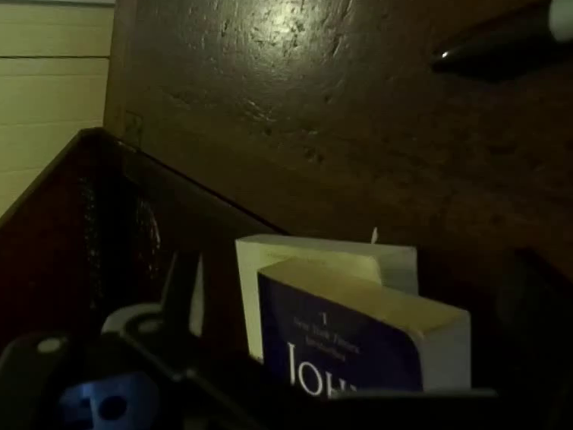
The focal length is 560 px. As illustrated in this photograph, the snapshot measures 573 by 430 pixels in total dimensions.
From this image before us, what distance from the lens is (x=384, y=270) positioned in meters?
0.254

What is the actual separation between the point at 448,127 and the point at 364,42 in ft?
0.225

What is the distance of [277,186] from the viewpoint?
35.2 cm

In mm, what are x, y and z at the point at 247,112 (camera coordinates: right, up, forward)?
(-26, 69, 373)

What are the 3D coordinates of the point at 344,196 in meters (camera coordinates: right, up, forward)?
(0.031, 0.010, 0.304)

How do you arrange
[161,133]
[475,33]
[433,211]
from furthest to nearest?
[161,133]
[433,211]
[475,33]

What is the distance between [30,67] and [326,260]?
0.908m

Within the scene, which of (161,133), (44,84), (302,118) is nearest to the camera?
(302,118)

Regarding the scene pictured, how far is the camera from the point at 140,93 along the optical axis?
1.712ft

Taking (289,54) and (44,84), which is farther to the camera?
(44,84)

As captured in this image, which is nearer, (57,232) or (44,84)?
(57,232)

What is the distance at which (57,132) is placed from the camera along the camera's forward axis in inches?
40.98

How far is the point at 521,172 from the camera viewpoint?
0.221 metres

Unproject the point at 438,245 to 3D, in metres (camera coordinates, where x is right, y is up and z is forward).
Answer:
(0.068, -0.014, 0.257)

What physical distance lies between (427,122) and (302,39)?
10.6 cm

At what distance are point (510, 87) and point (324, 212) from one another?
0.416ft

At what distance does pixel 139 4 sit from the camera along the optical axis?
515mm

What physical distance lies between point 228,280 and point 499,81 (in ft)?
0.790

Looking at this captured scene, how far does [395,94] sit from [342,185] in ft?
0.193

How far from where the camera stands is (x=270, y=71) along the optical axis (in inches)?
13.73

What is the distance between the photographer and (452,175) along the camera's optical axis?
24.6cm

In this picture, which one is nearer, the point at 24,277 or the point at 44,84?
the point at 24,277

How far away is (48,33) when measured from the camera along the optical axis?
0.989 meters
